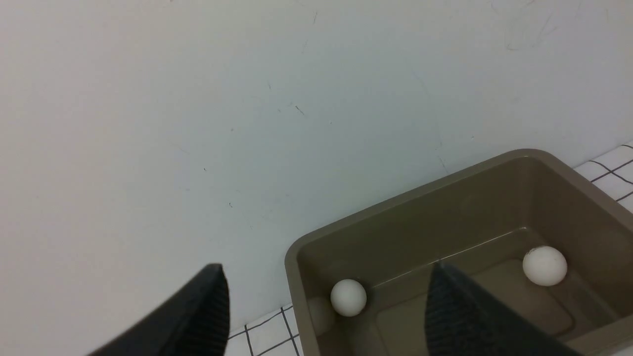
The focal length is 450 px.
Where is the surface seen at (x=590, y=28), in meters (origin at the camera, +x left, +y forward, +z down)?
(-0.265, 0.436, -0.151)

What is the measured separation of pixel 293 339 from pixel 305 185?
7.18 inches

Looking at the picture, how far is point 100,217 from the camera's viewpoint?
16.00 inches

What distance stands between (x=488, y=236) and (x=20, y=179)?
1.491 ft

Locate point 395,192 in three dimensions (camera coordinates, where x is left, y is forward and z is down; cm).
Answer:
(-8.3, 47.8, 1.0)

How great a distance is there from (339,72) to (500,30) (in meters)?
0.156

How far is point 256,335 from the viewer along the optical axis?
51.9cm

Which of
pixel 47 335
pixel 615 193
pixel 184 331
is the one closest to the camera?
pixel 184 331

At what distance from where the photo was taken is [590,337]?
12.53 inches

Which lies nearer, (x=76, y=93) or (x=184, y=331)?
(x=184, y=331)

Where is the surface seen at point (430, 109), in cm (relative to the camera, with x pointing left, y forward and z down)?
(-10.9, 43.6, -7.3)

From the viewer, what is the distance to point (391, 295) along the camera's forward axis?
1.619ft

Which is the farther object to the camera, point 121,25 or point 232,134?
point 232,134

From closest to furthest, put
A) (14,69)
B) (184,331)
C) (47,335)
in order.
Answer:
(184,331), (14,69), (47,335)

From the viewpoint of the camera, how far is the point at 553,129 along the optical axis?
1.609 feet

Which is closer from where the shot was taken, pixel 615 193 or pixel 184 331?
pixel 184 331

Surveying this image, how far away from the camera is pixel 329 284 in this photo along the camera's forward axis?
0.475m

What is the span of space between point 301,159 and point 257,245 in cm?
10.9

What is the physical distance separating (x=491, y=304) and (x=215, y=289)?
0.060 metres

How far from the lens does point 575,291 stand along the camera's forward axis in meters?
0.437

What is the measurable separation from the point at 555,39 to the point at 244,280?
0.399 meters

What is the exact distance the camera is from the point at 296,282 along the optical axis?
16.68 inches

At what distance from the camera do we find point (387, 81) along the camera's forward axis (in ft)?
1.339
